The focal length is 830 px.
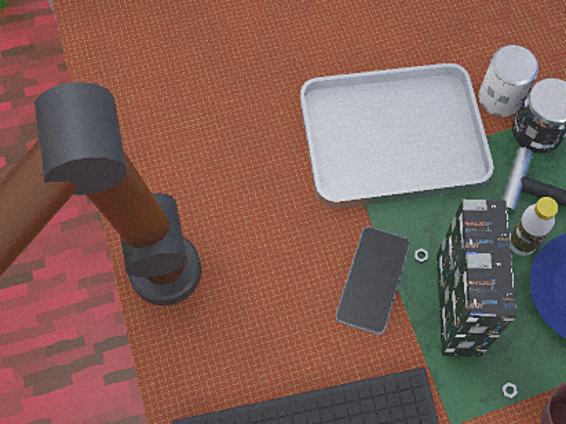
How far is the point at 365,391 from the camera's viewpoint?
116.8 cm

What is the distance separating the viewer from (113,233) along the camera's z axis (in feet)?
4.204

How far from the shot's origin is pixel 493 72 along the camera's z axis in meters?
1.271

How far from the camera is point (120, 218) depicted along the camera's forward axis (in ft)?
3.198

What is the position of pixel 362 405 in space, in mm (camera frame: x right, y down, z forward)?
(111, 267, 1160)

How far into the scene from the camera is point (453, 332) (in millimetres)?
1112

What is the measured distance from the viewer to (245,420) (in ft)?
3.790

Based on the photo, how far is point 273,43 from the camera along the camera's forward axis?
4.640 ft

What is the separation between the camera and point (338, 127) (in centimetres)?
134.5

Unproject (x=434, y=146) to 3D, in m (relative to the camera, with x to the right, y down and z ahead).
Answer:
(0.245, -0.106, 1.330)

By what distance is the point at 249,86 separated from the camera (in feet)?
4.532
